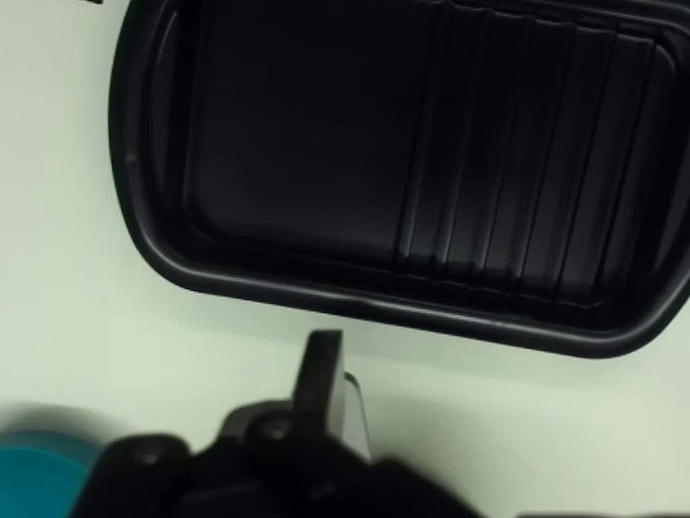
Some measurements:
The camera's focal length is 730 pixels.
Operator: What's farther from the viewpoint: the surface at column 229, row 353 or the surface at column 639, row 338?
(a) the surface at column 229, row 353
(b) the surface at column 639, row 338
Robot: (a)
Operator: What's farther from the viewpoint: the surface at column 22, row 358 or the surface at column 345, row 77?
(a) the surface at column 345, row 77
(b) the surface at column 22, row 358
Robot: (b)
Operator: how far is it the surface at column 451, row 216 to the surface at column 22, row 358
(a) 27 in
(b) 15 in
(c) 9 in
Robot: (c)
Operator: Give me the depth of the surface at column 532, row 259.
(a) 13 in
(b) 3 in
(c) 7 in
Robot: (a)
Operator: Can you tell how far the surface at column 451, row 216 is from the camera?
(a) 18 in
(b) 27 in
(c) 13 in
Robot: (c)
